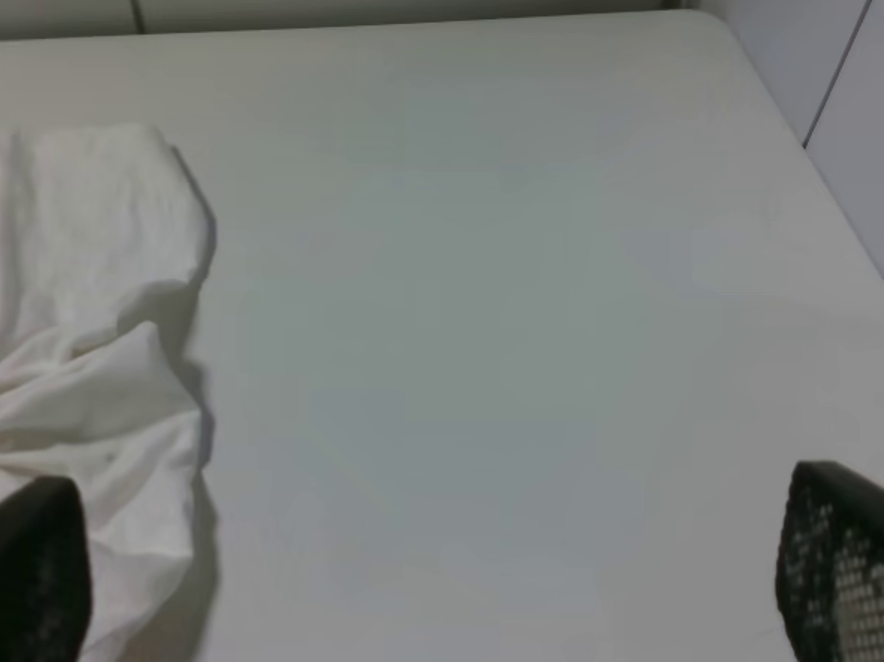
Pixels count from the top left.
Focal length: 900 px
### Along the tool's pointing axis, how far past the tip is the shirt at x=62, y=319? [millimetres]
Roughly 310mm.

### What's the horizontal offset of the shirt at x=62, y=319 from the tool tip in this view? [millimetres]
169mm to the left.

